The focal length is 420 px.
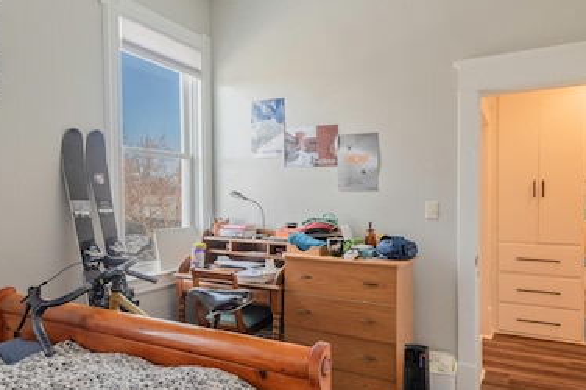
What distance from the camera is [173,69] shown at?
343 centimetres

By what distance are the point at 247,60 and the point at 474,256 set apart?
7.64ft

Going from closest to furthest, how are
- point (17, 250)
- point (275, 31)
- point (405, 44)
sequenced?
1. point (17, 250)
2. point (405, 44)
3. point (275, 31)

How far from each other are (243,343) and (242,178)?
245cm

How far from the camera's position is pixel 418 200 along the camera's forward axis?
2811mm

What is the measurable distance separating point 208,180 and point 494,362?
278 centimetres

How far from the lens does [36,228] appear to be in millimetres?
2412

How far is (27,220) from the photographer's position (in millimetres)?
2372

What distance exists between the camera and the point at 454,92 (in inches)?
107

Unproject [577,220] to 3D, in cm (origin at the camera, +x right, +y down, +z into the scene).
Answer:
(254, 24, 362)

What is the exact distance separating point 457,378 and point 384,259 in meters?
0.93

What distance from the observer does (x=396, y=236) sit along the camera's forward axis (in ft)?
9.13

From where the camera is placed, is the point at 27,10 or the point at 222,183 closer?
the point at 27,10

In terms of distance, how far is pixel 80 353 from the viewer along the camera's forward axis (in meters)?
1.39

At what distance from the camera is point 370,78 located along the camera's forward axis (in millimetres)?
3016

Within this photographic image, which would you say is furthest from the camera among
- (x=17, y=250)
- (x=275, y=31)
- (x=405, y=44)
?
(x=275, y=31)

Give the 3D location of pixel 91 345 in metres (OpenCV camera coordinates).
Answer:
(-0.71, 0.53, 1.47)

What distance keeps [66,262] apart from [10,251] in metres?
0.33

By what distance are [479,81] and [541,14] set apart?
489 mm

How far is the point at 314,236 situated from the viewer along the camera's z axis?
287cm

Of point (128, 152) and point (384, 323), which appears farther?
point (128, 152)

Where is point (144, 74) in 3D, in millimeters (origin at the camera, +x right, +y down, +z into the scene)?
(-1088, -874, 3242)
